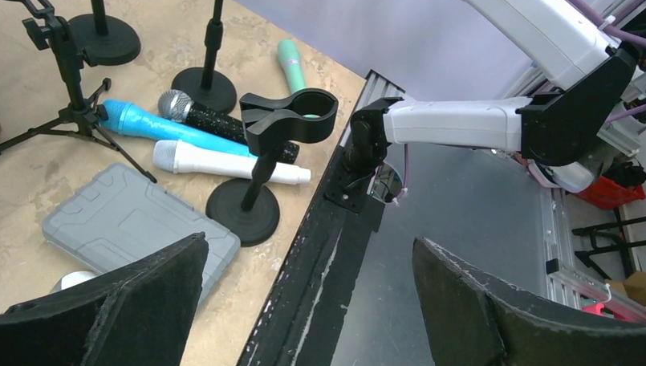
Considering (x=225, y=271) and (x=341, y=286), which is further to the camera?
(x=341, y=286)

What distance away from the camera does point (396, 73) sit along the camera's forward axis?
0.822m

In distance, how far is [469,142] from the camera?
457mm

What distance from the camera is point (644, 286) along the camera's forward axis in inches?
66.33

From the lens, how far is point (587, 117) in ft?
1.187

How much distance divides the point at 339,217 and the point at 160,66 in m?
0.410

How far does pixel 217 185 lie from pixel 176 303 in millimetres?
433

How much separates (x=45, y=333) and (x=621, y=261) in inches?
111.14

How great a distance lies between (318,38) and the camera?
2.690 ft

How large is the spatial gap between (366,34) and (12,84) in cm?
63.9

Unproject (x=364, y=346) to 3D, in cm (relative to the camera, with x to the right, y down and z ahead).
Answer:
(5.9, 23.0, 48.2)

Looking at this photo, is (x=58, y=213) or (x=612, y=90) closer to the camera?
(x=612, y=90)

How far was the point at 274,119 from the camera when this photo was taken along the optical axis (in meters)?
0.332

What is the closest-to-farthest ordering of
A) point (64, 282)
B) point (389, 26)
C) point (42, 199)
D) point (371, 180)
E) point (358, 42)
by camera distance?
point (64, 282) < point (42, 199) < point (371, 180) < point (389, 26) < point (358, 42)

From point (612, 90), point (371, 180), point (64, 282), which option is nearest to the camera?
point (612, 90)

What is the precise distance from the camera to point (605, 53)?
1.100ft

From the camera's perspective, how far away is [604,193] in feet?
7.768

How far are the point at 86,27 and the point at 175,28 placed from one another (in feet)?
0.493

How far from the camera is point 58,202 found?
0.434 m

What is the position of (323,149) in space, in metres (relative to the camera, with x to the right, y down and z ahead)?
(0.000, -0.063, 0.653)

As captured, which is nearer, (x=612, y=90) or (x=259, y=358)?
(x=612, y=90)

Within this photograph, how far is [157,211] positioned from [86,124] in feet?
0.494

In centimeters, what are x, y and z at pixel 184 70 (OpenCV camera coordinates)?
(-24.2, -19.6, 60.2)
